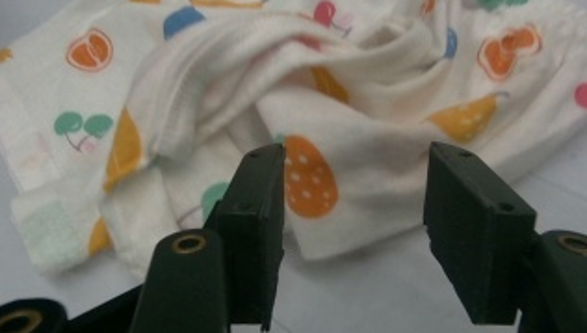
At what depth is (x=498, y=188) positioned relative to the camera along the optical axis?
76mm

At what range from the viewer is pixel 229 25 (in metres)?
0.15

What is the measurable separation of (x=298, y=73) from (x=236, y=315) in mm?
100

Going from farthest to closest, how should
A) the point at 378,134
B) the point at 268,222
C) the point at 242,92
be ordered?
1. the point at 242,92
2. the point at 378,134
3. the point at 268,222

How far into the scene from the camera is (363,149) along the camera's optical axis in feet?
0.46

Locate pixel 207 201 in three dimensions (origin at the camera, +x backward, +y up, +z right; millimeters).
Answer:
(-157, -13, -33)

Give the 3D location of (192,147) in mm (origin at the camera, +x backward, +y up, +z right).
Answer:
(-161, 7, -40)

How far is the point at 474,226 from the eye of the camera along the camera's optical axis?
75 mm

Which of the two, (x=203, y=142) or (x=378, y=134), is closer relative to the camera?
(x=378, y=134)

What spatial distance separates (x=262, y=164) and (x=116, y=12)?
168 mm

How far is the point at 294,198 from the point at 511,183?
80 mm

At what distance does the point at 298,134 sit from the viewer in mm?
141

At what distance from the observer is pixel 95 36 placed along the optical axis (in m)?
0.22

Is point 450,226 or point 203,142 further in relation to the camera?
point 203,142

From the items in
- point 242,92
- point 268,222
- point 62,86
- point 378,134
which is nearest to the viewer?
point 268,222

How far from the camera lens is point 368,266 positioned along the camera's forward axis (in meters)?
0.14

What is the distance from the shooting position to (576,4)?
6.78 inches

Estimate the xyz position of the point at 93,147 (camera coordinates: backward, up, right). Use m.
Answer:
(-0.188, 0.009, -0.090)

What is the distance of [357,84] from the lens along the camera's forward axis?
0.518 feet

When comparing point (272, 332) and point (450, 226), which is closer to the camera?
point (450, 226)

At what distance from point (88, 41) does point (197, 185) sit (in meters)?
0.12
